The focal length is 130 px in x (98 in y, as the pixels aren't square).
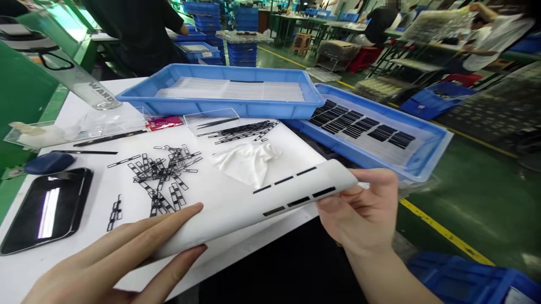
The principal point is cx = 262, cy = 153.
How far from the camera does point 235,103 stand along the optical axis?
0.37 metres

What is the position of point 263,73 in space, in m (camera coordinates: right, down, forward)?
(0.003, -0.442, 0.563)

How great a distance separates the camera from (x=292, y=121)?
1.602ft

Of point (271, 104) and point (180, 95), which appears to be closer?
point (271, 104)

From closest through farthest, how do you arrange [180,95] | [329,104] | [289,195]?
[289,195]
[180,95]
[329,104]

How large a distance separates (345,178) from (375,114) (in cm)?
67.6

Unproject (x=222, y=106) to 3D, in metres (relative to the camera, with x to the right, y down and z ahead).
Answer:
(-0.111, -0.172, 0.376)

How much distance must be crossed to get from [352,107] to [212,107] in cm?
61.1

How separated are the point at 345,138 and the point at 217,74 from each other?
2.063ft

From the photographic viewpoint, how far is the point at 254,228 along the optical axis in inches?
8.65

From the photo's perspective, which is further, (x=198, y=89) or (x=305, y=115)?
(x=198, y=89)

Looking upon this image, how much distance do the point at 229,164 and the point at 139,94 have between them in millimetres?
427

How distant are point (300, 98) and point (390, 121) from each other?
402 millimetres

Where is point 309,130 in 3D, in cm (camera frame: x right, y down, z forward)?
(16.2, -10.0, 45.8)

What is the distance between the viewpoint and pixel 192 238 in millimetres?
116

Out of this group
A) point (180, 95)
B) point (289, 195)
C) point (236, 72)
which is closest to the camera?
point (289, 195)

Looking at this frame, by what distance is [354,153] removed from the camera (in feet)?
1.28

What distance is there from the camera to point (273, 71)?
0.56 m

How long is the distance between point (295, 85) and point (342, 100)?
9.83 inches

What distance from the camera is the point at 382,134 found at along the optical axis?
20.53 inches

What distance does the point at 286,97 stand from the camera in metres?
0.51

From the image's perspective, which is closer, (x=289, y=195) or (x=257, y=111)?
(x=289, y=195)

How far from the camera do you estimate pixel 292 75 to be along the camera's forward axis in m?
0.56
